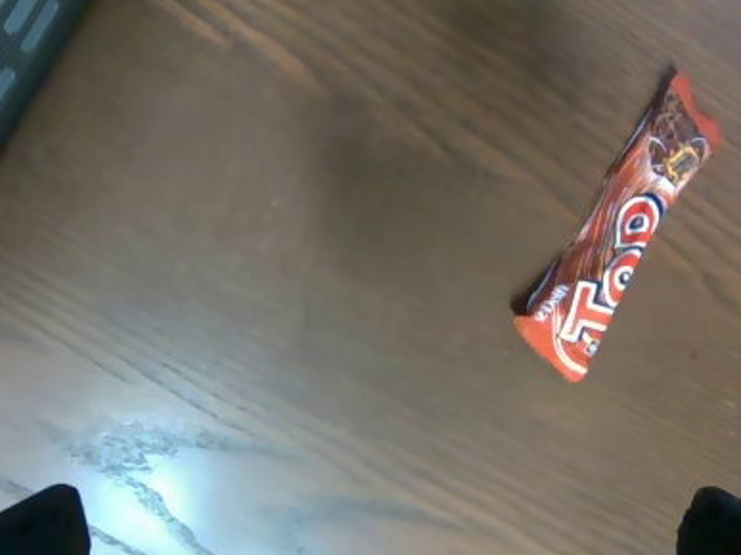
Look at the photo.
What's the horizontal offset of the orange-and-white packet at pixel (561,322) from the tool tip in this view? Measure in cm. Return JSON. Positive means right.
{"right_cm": 9.6}
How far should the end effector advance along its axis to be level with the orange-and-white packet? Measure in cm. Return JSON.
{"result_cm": 22.3}
